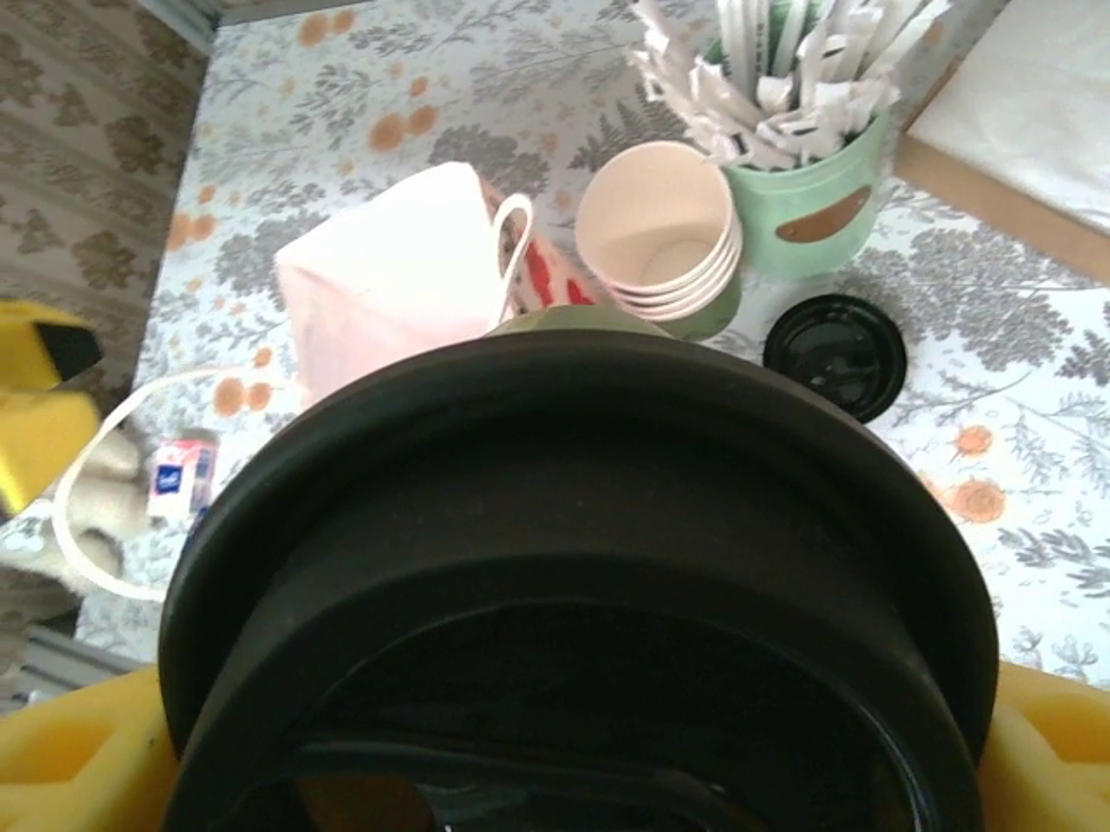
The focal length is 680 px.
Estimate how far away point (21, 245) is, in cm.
68.4
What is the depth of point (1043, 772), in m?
0.063
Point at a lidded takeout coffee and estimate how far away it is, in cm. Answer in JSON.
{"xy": [573, 522], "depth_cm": 5.0}
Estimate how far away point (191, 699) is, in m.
0.074
